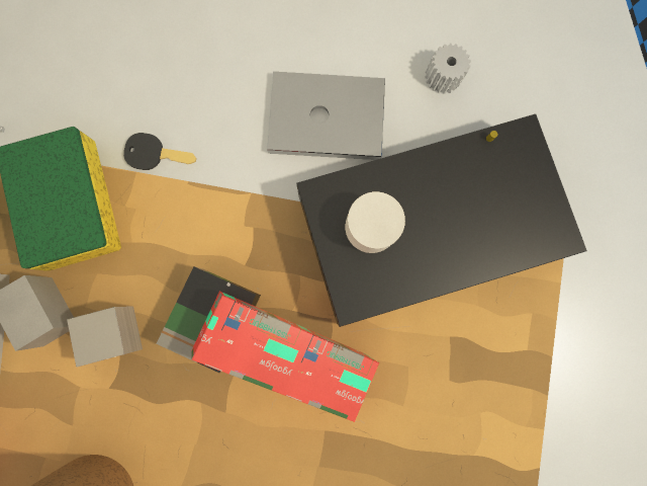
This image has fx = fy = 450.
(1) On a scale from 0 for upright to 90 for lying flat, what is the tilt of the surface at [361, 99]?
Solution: 90 deg.
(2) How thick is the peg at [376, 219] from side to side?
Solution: 3.3cm.
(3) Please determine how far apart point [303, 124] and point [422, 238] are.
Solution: 12.2cm.
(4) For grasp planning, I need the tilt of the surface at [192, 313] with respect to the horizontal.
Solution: 0 deg.
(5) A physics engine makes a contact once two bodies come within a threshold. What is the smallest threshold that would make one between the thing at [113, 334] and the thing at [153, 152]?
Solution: 9.9cm.
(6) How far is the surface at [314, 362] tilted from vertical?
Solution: 73 deg.
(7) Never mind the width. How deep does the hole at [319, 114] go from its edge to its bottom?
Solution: 0.4cm.
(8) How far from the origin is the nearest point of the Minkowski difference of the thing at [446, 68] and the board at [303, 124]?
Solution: 3.2cm.
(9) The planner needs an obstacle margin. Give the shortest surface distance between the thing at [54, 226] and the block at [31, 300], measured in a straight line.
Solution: 0.5cm.
